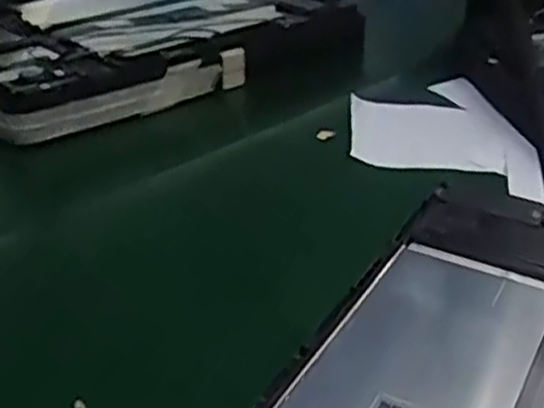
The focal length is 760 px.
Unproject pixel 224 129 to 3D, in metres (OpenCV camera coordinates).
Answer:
(-0.026, -0.042, 0.442)

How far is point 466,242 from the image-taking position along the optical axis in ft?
0.795

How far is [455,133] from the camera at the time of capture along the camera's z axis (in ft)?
1.270

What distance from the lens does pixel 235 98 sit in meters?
0.455

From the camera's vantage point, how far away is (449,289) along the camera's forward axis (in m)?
0.227

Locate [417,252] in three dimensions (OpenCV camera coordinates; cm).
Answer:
(4.7, 1.6, 24.4)

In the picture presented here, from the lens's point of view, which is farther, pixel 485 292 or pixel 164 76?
pixel 164 76

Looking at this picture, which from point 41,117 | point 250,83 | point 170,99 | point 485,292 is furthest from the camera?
point 250,83

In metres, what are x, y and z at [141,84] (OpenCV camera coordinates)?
(-0.065, -0.061, 0.408)

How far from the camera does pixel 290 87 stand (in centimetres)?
46.8

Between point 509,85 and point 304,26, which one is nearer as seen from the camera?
point 509,85

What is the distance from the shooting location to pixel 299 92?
468 mm

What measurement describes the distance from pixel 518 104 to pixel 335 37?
147 millimetres

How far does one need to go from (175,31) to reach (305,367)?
0.302 metres

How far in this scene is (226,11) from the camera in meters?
0.491

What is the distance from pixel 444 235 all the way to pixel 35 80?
224 mm

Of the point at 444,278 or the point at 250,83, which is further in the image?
the point at 250,83

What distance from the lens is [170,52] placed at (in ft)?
1.384

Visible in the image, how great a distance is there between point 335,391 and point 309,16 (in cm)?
33.2

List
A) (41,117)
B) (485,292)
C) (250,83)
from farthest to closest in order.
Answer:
(250,83), (41,117), (485,292)

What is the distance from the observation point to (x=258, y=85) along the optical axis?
46.4 centimetres

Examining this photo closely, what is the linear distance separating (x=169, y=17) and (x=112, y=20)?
0.033 m

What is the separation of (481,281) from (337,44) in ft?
0.941
